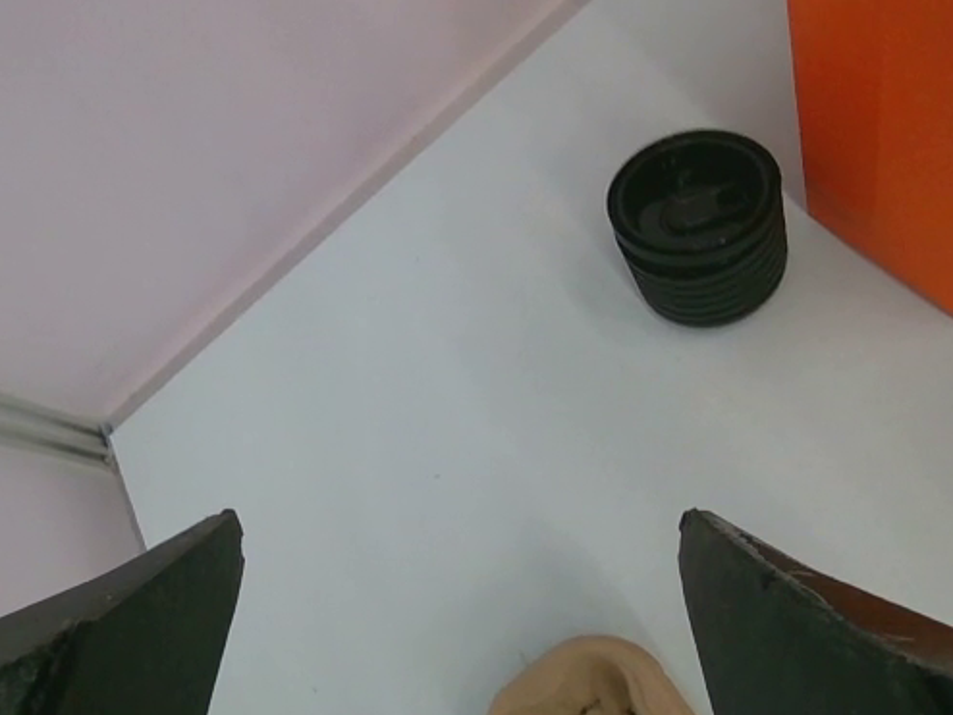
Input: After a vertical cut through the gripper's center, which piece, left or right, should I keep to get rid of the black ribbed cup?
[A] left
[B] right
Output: A
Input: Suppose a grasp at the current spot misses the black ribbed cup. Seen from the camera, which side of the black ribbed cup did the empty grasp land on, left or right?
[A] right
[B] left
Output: B
